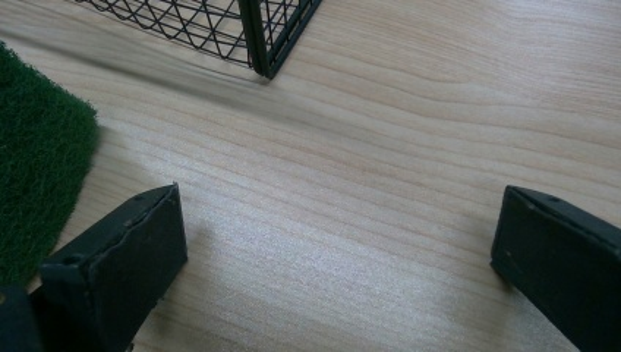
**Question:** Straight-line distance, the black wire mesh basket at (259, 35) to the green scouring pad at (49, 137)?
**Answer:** 2.8 inches

